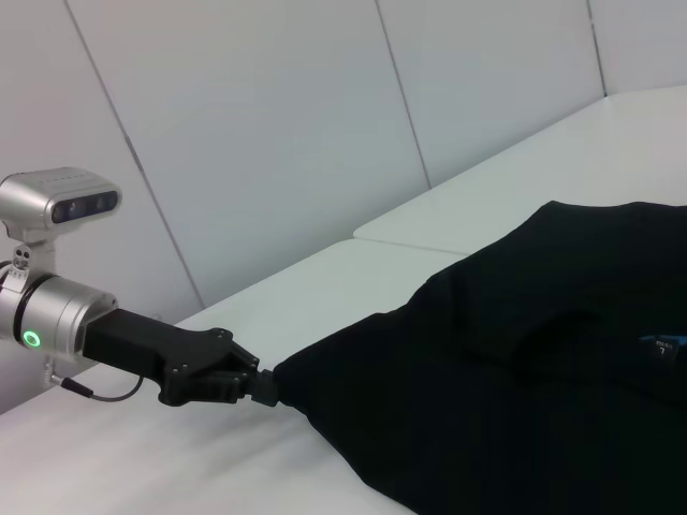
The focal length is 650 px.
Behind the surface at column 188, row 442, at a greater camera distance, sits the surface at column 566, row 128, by 0.527 m.
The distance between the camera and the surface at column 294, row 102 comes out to 0.900 m.
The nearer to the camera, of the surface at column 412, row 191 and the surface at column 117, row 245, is the surface at column 117, row 245.
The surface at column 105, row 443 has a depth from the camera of 0.584 m.
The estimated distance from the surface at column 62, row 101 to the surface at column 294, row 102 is 0.292 m.
